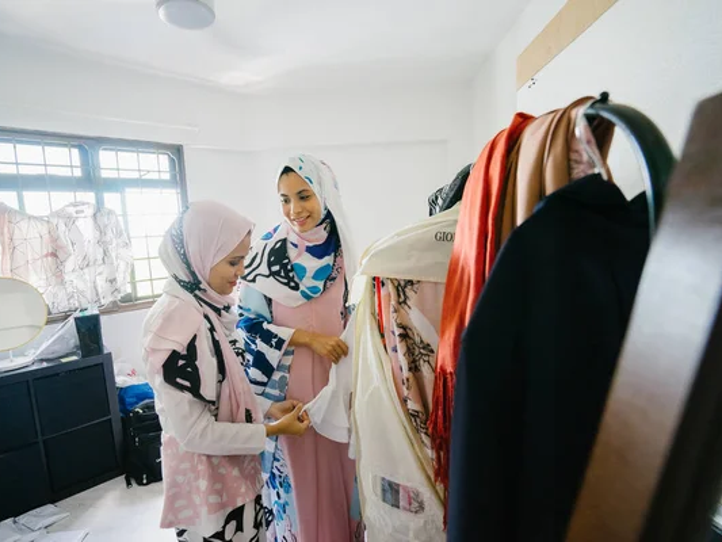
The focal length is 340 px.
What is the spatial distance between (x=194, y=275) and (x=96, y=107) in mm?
2508

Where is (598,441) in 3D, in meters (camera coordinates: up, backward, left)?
(-0.11, -0.24, -0.16)

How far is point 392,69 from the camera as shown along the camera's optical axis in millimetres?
2768

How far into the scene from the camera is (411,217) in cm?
345

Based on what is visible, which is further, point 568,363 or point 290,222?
point 290,222

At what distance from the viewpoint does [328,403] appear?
1.01m

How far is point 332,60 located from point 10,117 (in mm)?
2194

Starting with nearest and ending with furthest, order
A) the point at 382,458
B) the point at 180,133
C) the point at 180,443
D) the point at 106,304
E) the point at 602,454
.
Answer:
the point at 602,454, the point at 382,458, the point at 180,443, the point at 106,304, the point at 180,133

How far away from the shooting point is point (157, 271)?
3106 mm

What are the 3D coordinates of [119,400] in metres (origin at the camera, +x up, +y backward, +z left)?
(-0.86, -2.21, 1.61)

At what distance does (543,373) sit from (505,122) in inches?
97.2

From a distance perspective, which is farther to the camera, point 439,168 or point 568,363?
point 439,168

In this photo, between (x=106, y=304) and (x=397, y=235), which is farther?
(x=106, y=304)

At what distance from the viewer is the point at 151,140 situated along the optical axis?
9.26ft

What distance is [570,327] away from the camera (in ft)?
1.17

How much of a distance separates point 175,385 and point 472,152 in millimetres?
3106

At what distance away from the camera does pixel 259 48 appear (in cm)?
232

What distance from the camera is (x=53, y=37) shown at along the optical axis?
2.07 m

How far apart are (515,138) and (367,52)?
7.96ft

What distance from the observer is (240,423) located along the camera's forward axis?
0.89 m

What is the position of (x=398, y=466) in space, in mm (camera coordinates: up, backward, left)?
(-360, -638, -68)

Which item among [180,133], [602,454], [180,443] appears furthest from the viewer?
[180,133]

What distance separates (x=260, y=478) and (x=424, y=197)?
2929 mm
